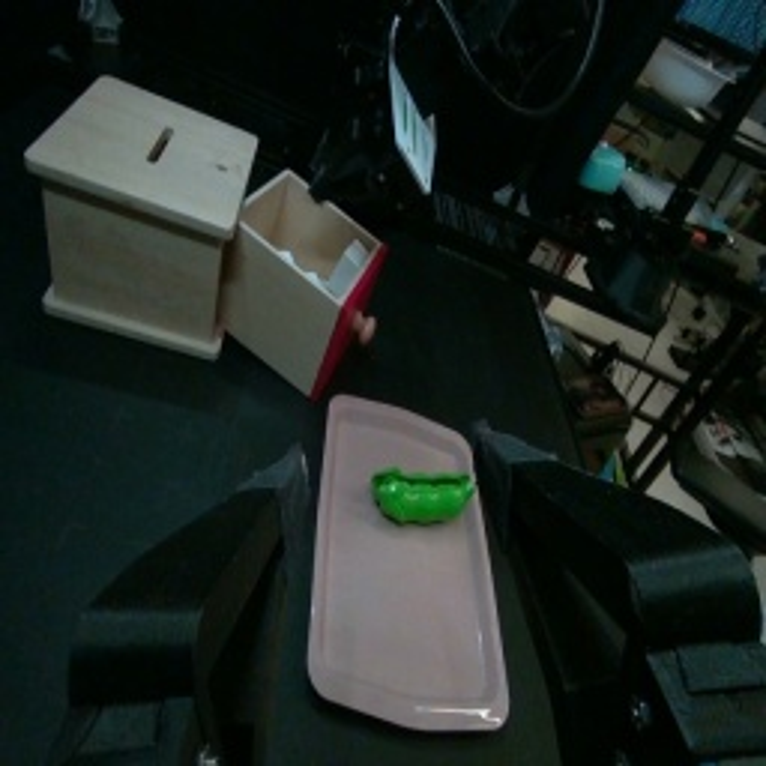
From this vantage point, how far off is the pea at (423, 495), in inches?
15.4
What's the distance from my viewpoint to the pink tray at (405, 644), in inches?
13.7
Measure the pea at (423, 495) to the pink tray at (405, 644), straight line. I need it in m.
0.089
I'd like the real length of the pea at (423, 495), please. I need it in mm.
85
